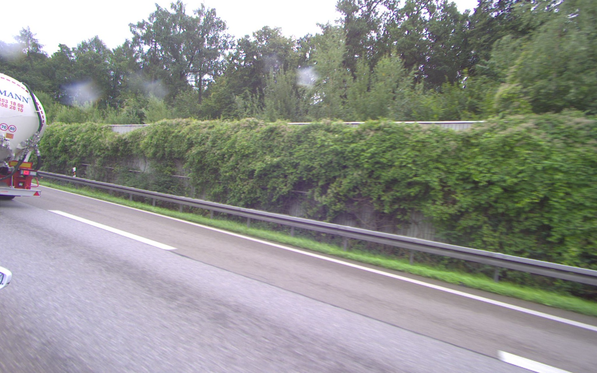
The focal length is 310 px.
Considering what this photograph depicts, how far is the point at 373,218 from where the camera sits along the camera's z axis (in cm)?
1084

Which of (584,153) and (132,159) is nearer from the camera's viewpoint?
(584,153)

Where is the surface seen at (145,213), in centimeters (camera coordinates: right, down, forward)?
(-617, 72, 1225)

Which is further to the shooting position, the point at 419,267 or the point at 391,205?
the point at 391,205

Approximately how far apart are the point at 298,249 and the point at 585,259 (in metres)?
7.17

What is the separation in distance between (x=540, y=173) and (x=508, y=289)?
10.6ft

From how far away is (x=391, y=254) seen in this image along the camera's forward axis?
10.5 meters

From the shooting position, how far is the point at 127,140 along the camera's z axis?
59.5ft

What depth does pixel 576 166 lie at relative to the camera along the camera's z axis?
7691 millimetres

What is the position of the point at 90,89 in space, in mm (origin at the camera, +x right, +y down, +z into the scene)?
(-44489, -21587, 65292)

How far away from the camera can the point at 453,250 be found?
775 cm

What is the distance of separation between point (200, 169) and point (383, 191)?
9.37 metres

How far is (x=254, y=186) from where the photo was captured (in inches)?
521

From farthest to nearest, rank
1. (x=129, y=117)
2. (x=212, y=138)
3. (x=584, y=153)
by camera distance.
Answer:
(x=129, y=117)
(x=212, y=138)
(x=584, y=153)

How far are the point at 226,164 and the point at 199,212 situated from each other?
307cm

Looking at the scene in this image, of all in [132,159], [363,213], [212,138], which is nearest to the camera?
[363,213]

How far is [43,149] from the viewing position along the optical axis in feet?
26.5

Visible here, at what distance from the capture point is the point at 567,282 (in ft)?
25.3

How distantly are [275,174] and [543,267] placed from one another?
8871mm

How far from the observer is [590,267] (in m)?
7.39

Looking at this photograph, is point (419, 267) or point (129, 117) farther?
point (129, 117)

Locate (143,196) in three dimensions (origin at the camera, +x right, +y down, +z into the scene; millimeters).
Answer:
(-9074, 108, 17796)

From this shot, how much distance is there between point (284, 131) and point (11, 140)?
27.4 ft
